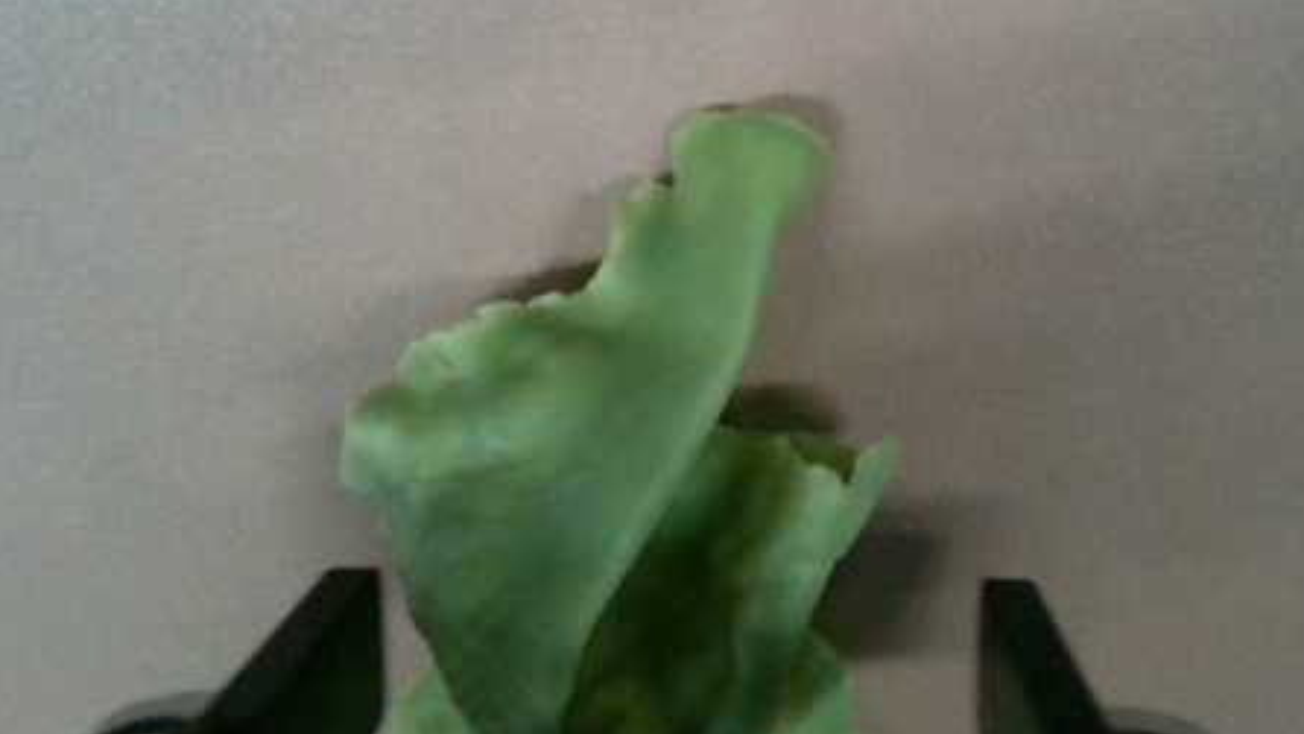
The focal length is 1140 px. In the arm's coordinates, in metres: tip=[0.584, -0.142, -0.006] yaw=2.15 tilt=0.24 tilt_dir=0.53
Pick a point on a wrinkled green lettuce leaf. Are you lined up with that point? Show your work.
Wrinkled green lettuce leaf: pixel (641, 586)
Going straight down, the gripper lands at: (680, 642)
Offset right in the image ~ -0.002 m
Offset up in the image ~ 0.029 m
Image right, in the arm's axes = (cos(yaw), sin(yaw)) = (cos(2.15), sin(2.15)) = (-0.547, 0.837)
Image up, in the arm's axes = (-sin(yaw), cos(yaw)) = (-0.837, -0.547)
Move = offset right * image right + offset up * image up = -0.002 * (-0.547, 0.837) + 0.029 * (-0.837, -0.547) = (-0.023, -0.018) m
New position = tip + move = (0.584, -0.142) + (-0.023, -0.018) = (0.561, -0.160) m
Length of the move = sqrt((-0.023)**2 + (-0.018)**2) = 0.029 m
Lined up (within 0.02 m)? 0.029 >= 0.02, so no
